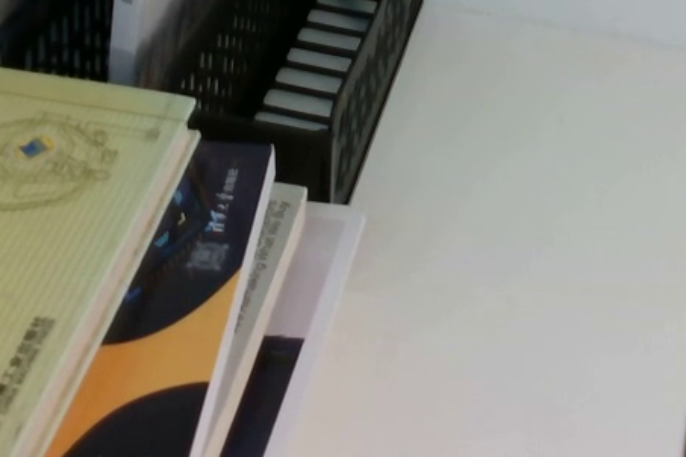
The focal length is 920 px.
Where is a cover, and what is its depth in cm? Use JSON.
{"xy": [141, 416], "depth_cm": 30.6}
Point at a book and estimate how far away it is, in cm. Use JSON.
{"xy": [46, 174], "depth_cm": 35.3}
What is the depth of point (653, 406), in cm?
43.5
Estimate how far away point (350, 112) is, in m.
0.467
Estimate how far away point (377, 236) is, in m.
0.497
